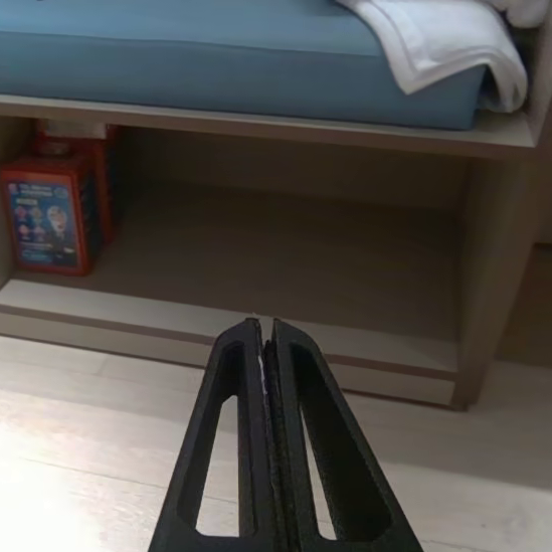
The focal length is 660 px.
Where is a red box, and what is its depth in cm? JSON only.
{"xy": [45, 182], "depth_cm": 107.7}
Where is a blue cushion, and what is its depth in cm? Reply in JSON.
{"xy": [246, 56], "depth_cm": 79.1}
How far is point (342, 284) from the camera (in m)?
1.152
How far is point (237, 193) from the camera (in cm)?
138.6
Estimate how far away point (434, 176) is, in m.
1.286
